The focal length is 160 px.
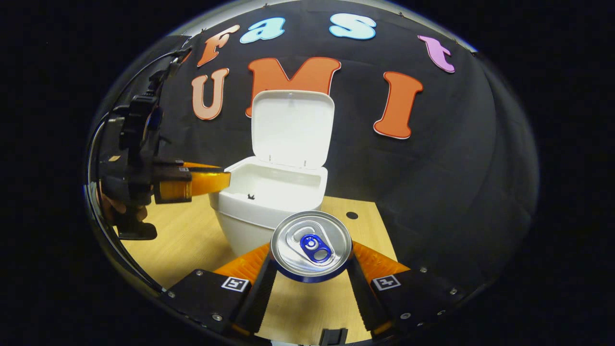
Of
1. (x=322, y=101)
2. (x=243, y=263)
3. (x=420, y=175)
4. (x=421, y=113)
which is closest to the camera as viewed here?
(x=243, y=263)

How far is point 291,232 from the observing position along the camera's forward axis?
120mm

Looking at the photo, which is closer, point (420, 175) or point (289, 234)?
point (289, 234)

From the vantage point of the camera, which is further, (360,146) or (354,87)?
(360,146)

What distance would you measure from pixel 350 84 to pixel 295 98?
0.27m

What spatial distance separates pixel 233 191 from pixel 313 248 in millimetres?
257

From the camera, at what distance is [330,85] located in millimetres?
431

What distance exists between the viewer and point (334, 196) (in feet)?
2.31

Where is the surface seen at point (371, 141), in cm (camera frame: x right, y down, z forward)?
(23.7, -15.2, 53.0)

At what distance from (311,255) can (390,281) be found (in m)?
0.07

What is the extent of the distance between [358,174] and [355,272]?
562 millimetres

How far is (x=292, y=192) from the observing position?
1.349 ft

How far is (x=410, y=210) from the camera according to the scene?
0.62 metres

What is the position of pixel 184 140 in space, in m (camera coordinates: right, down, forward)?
(-0.675, -0.228, 0.606)

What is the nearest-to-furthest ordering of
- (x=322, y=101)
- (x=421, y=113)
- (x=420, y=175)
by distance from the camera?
(x=322, y=101), (x=421, y=113), (x=420, y=175)

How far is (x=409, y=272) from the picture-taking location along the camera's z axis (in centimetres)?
6.2

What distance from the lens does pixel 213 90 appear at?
490mm

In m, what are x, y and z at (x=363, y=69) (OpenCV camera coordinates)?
(0.189, -0.418, 0.374)

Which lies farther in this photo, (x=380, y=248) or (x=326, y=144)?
(x=380, y=248)

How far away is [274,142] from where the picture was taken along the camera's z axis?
35.6 cm

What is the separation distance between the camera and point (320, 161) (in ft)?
1.18

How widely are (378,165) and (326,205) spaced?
29.6cm

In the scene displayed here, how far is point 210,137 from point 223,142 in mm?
94
